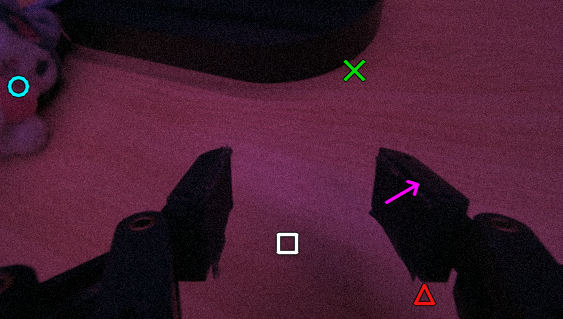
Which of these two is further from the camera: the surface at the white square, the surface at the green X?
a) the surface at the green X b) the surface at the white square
a
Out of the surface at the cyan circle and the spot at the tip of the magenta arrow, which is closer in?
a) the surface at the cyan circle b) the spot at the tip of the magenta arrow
b
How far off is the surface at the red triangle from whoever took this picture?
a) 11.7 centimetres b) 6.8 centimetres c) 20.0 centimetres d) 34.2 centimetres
a
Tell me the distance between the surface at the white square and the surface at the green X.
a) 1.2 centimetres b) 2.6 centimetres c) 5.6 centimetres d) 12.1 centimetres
d
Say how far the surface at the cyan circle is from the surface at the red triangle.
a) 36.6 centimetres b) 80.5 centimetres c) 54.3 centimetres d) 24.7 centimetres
d
